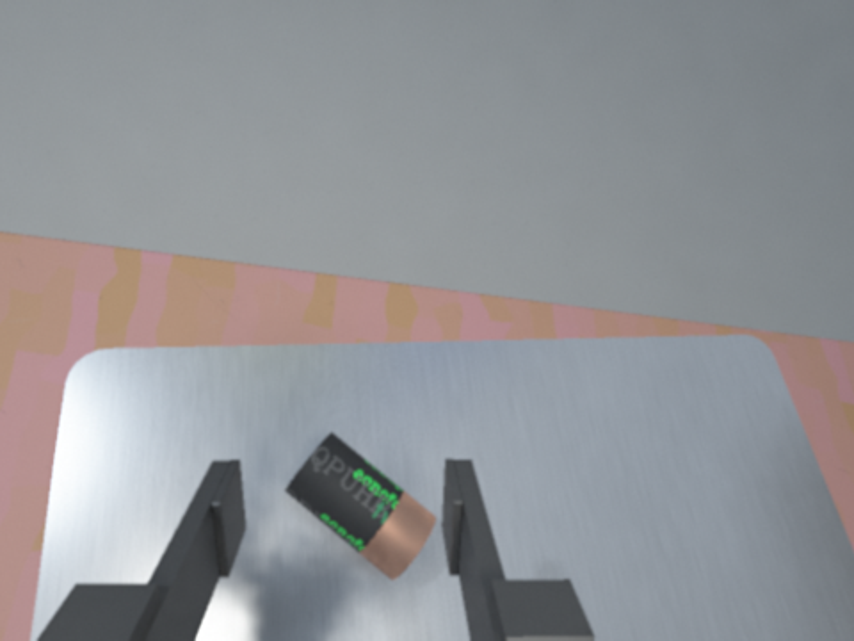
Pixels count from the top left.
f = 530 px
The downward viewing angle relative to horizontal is 61°.
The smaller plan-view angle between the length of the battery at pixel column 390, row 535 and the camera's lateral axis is 35°.
